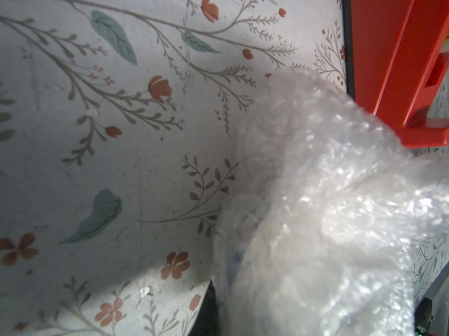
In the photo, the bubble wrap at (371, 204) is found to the right of the gripper.
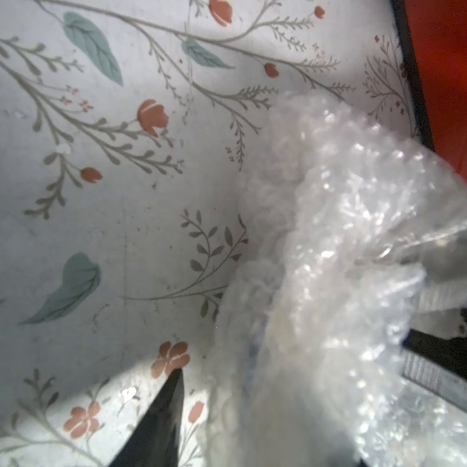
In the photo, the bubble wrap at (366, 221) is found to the right of the gripper.
